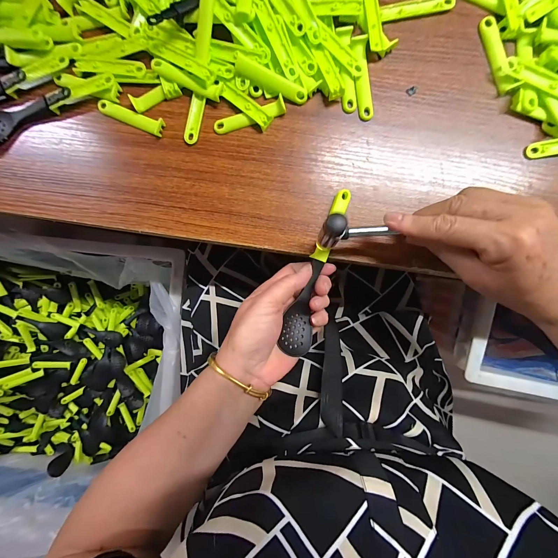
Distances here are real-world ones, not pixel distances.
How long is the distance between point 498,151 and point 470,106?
0.054 metres

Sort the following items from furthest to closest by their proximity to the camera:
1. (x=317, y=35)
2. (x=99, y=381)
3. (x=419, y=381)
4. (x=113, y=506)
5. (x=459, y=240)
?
(x=99, y=381)
(x=419, y=381)
(x=317, y=35)
(x=113, y=506)
(x=459, y=240)

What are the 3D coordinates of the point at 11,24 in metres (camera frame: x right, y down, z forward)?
(-0.282, -0.268, 0.288)

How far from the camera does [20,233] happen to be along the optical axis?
51.7 cm

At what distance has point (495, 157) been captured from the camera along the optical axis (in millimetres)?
281

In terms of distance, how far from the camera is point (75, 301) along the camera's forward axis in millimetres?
697

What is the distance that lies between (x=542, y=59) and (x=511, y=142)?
7.5cm

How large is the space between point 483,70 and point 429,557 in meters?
0.410

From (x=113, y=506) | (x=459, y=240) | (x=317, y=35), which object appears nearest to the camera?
(x=459, y=240)

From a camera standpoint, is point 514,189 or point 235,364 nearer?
point 235,364

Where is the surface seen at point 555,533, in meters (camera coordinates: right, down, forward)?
(0.180, 0.165, 0.177)

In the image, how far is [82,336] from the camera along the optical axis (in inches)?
27.84

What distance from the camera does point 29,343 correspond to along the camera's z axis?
656 millimetres

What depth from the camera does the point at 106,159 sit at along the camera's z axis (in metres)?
0.298

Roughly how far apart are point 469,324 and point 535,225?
0.400 m

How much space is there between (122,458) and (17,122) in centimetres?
37.1

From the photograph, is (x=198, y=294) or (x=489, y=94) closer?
(x=489, y=94)

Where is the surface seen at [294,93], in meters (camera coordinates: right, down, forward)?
(0.016, -0.189, 0.278)

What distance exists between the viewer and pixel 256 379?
0.806ft

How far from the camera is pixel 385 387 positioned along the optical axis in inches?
13.20

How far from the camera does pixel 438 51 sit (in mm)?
277

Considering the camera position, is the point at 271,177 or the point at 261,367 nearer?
the point at 261,367

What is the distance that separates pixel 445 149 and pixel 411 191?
54 mm
